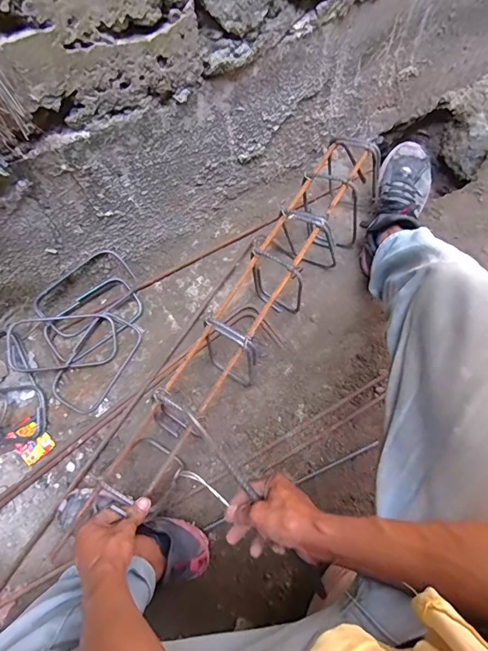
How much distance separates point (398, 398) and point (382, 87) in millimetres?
772

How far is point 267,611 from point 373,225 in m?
0.753

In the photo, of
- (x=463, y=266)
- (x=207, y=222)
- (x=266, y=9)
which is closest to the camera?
(x=463, y=266)

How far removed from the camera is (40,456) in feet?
2.653

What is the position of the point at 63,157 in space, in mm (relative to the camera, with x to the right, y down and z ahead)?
(-274, -254, 619)

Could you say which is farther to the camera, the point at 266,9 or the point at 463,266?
the point at 266,9

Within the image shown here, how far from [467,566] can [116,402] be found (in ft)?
2.193

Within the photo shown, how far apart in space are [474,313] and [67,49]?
0.572 meters

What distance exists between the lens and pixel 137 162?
699mm

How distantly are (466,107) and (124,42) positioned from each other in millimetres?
1003

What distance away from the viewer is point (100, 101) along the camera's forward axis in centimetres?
58.2

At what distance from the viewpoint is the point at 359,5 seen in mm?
700

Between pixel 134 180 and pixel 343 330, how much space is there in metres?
0.518

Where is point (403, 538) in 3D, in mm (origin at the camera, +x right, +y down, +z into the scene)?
(149, 199, 381)

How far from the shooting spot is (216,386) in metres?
0.646

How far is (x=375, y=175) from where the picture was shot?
85.1 cm

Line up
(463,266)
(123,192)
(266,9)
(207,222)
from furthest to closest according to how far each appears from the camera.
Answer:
(207,222), (123,192), (266,9), (463,266)

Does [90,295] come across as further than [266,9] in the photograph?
Yes

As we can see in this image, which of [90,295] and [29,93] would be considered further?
[90,295]

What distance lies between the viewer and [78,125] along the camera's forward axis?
599 mm

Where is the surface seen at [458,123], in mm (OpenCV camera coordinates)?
(604, -568, 1150)

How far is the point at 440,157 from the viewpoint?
1216mm

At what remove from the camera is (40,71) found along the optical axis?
51.4 centimetres
